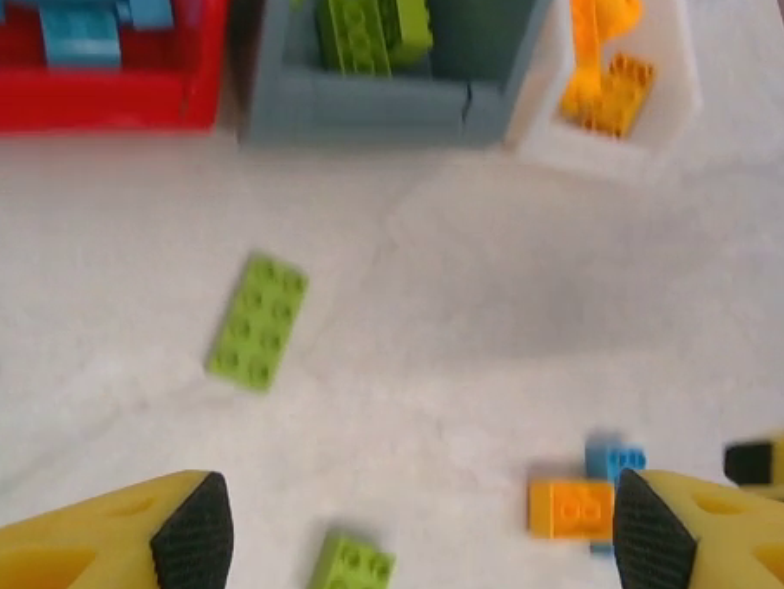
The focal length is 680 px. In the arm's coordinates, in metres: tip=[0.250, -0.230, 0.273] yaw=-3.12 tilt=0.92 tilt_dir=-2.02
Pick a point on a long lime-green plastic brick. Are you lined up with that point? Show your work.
Long lime-green plastic brick: pixel (260, 319)
Going straight down, the gripper lands at: (127, 493)
Error right in the picture ≈ 0.051 m
Error up in the picture ≈ 0.082 m
Picture right, in the arm's axes = (cos(yaw), sin(yaw)) = (cos(-3.12), sin(-3.12)) = (-1.000, -0.022)
Picture up, in the arm's axes = (-sin(yaw), cos(yaw)) = (0.022, -1.000)
Move = error right * picture right + error up * picture up = 0.051 * (-1.000, -0.022) + 0.082 * (0.022, -1.000) = (-0.049, -0.083) m
Goal = tip + move = (0.250, -0.230) + (-0.049, -0.083) = (0.201, -0.313) m
Length of the move = sqrt((-0.049)^2 + (-0.083)^2) = 0.096 m
Lined up (within 0.02 m)? 0.096 >= 0.02, so no
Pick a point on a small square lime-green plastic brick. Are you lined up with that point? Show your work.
Small square lime-green plastic brick: pixel (352, 574)
Going straight down, the gripper lands at: (127, 493)
Error right in the picture ≈ 0.101 m
Error up in the picture ≈ -0.036 m
Picture right, in the arm's axes = (cos(yaw), sin(yaw)) = (cos(-3.12), sin(-3.12)) = (-1.000, -0.022)
Picture up, in the arm's axes = (-sin(yaw), cos(yaw)) = (0.022, -1.000)
Move = error right * picture right + error up * picture up = 0.101 * (-1.000, -0.022) + (-0.036) * (0.022, -1.000) = (-0.102, 0.034) m
Goal = tip + move = (0.250, -0.230) + (-0.102, 0.034) = (0.148, -0.196) m
Length of the move = sqrt((-0.102)^2 + 0.034^2) = 0.108 m
Lined up (within 0.02 m)? 0.108 >= 0.02, so no
